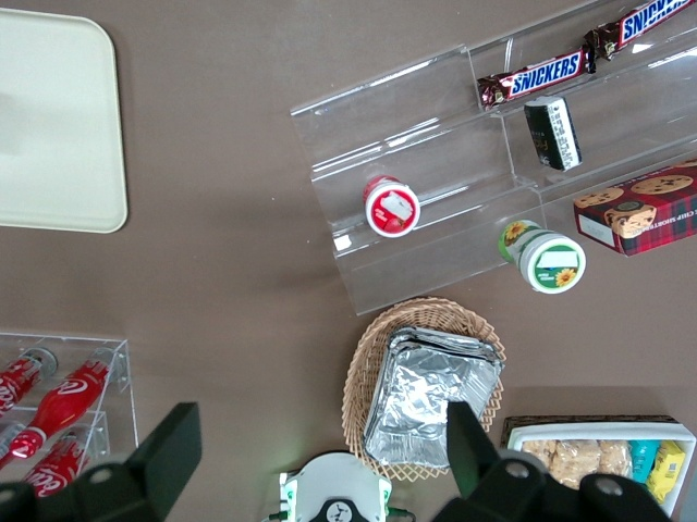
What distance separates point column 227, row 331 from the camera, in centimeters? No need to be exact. 64 cm or so.
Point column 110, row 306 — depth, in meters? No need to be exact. Depth: 0.62 m.
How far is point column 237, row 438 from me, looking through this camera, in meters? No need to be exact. Roughly 0.69 m.
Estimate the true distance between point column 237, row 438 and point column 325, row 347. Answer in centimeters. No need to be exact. ~21 cm
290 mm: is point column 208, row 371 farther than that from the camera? yes
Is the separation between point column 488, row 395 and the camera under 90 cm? yes
